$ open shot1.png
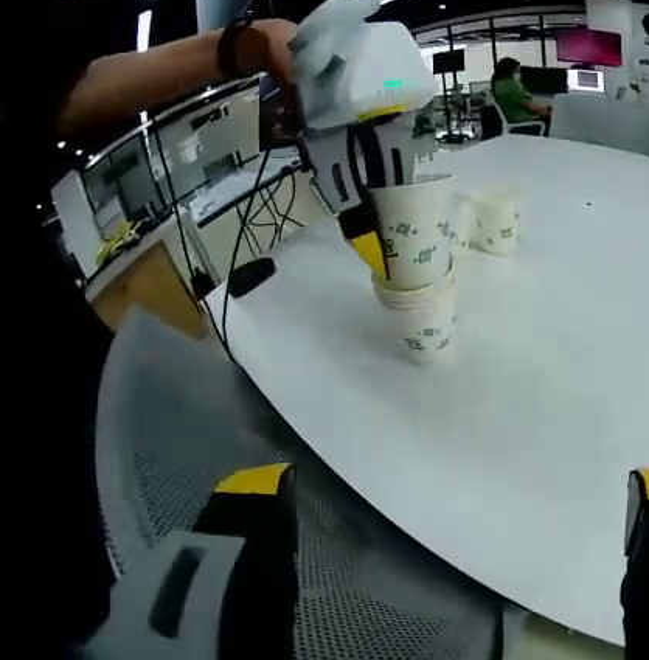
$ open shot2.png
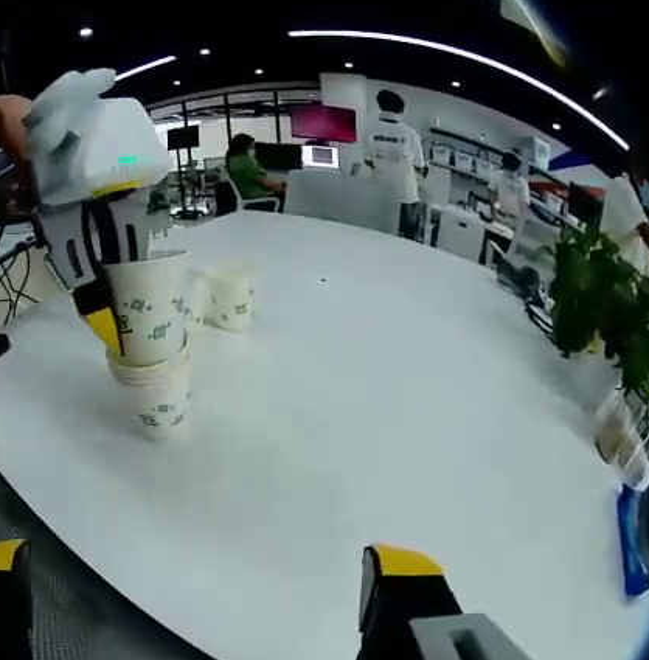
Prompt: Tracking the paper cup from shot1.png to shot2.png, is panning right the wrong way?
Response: yes

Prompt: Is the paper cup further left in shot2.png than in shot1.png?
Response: yes

